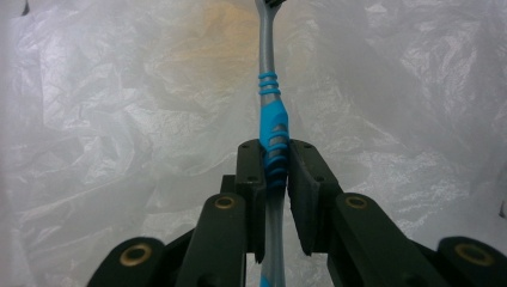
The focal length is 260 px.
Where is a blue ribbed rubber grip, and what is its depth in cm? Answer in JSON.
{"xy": [273, 113], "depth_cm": 9.8}
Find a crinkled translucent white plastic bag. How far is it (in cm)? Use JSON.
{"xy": [129, 116], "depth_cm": 17.2}
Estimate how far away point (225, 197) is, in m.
0.072
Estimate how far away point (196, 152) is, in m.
0.163
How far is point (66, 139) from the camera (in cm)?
17.2
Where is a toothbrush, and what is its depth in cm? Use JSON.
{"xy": [273, 138], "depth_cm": 9.7}
